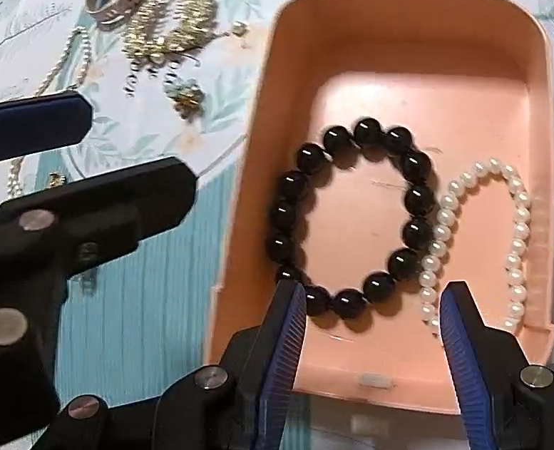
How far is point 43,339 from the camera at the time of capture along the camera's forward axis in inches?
2.28

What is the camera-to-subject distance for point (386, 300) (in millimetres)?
190

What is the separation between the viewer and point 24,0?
1.302ft

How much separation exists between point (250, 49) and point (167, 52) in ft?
0.210

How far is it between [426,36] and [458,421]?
190 millimetres

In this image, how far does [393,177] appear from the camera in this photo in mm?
206

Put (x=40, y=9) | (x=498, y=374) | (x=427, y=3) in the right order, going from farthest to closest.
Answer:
(x=40, y=9) → (x=427, y=3) → (x=498, y=374)

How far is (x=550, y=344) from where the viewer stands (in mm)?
126

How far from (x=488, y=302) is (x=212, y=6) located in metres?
0.247

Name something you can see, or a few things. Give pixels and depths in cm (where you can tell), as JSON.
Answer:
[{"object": "pink tray", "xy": [537, 54], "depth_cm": 15.8}, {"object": "black bead bracelet", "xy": [352, 212]}, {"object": "white pearl bracelet", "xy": [485, 239]}]

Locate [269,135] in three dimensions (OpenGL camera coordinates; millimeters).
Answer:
(-4, 41, -202)

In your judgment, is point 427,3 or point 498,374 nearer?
point 498,374

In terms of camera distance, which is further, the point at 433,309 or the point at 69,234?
the point at 433,309

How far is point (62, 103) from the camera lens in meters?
0.135

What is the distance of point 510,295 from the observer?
171mm

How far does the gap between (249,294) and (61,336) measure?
0.167 meters

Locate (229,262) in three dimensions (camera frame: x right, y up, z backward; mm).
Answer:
(-20, -16, -183)

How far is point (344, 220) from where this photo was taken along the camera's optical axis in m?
0.211
